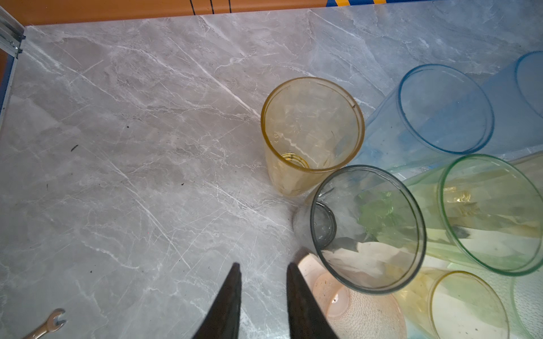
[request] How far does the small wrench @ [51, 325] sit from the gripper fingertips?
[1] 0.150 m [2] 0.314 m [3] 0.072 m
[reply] 2
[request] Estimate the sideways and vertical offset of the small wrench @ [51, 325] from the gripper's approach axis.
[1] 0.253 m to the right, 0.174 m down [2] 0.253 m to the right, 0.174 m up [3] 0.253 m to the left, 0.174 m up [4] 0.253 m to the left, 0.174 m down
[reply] 4
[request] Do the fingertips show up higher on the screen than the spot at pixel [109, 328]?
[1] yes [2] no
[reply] 1
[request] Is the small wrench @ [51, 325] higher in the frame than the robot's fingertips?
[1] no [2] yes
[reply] 1
